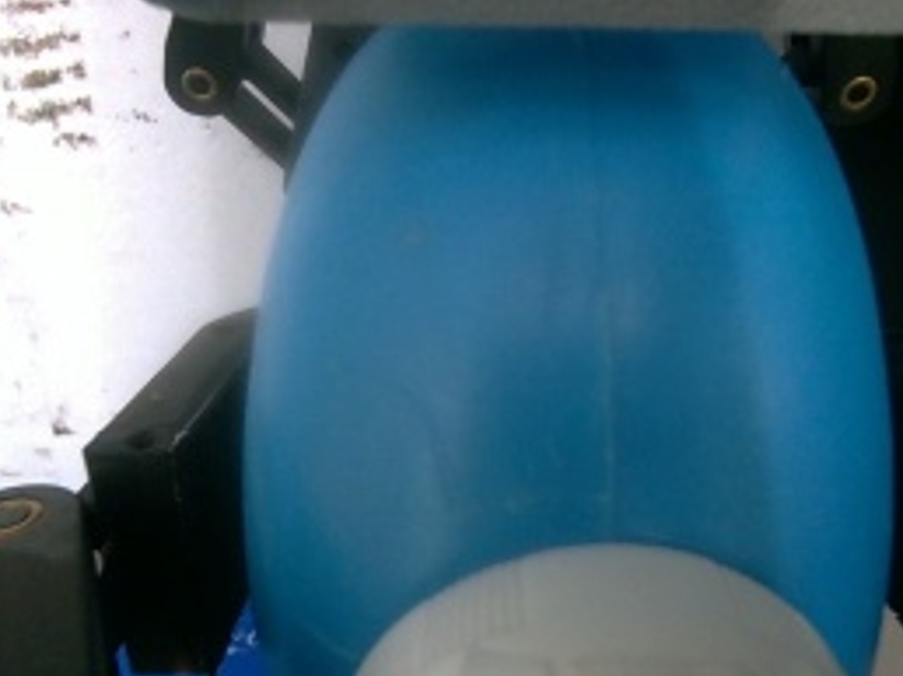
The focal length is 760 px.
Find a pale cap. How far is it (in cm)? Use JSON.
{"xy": [603, 653], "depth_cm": 5.2}
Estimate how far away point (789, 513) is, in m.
0.063
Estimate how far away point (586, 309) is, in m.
0.064
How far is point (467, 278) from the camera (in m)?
0.065
